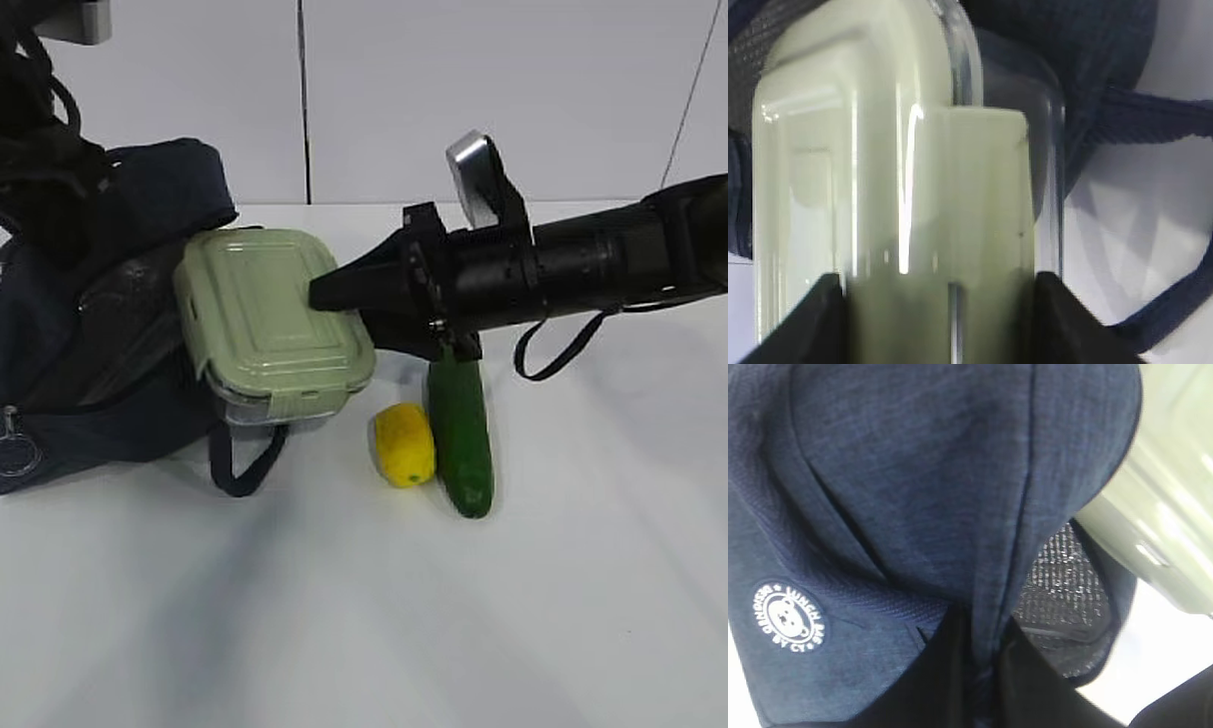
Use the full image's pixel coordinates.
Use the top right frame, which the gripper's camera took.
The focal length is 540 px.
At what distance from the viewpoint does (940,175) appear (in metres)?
0.095

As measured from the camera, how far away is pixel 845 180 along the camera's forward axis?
10.4cm

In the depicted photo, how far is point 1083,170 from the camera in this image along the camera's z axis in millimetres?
296

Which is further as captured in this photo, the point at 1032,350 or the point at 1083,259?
the point at 1083,259

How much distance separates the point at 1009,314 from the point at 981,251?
0.014 meters

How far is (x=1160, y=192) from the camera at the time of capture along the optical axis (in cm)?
24.6

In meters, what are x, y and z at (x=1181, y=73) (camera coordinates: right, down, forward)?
(0.091, -0.047, 0.243)

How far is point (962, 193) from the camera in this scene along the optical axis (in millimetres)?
96

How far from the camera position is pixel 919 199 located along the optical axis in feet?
0.313

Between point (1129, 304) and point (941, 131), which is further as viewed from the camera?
point (1129, 304)

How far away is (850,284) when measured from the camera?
0.107m

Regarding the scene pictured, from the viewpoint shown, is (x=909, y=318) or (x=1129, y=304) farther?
(x=1129, y=304)

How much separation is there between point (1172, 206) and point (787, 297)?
0.556 ft

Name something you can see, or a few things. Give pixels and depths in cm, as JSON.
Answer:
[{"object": "box", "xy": [907, 192], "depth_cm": 9.6}]

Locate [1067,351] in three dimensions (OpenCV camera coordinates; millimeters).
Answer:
(15, 27, 88)

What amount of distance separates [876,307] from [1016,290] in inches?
1.03

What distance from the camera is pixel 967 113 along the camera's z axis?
9.6cm
